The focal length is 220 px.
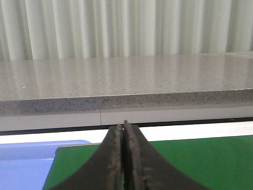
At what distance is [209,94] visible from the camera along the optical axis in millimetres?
583

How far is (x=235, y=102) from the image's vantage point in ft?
1.97

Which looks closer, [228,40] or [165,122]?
[165,122]

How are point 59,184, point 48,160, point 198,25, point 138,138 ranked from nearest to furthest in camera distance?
point 59,184 → point 138,138 → point 48,160 → point 198,25

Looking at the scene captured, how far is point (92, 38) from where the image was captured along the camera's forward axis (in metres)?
1.11

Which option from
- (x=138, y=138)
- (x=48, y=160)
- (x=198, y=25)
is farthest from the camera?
(x=198, y=25)

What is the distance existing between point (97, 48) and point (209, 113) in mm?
708

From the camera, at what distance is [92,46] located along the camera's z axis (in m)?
1.13

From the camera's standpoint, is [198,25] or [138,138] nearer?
[138,138]

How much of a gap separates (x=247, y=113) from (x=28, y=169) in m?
0.57

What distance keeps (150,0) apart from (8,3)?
0.67 m

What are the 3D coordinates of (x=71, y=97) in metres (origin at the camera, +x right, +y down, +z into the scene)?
(-0.141, 0.007, 0.562)

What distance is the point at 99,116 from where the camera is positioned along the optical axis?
1.946ft

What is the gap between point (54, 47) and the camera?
1.12m

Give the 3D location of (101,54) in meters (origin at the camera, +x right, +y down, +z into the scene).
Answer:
(-0.130, -0.211, 1.143)

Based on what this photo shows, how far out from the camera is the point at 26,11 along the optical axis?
1.04 metres

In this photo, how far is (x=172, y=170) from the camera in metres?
0.07

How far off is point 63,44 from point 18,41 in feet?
0.74

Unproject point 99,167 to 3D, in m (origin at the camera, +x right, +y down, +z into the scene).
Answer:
(-0.010, 0.025, 0.078)

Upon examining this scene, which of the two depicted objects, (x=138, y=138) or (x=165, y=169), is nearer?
(x=165, y=169)

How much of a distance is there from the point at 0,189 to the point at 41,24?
0.88m

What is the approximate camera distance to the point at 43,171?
431 mm

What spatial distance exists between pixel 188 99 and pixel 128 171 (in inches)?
19.96
